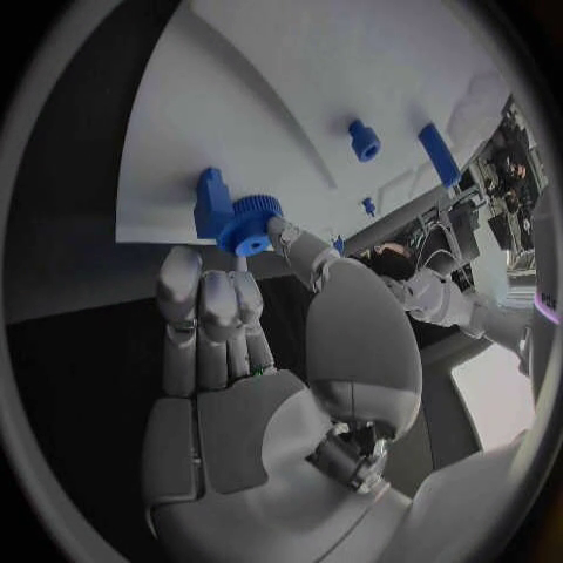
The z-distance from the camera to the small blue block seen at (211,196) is 2.6 inches.
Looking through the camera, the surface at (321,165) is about 4.1 inches away.
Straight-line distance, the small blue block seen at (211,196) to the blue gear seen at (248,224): 2.0 inches.
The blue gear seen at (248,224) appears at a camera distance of 4.6 inches.
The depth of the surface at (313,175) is 4.3 inches.
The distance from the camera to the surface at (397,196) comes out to 7.6 inches.
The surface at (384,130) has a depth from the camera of 2.8 inches.
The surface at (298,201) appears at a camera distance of 5.4 inches.
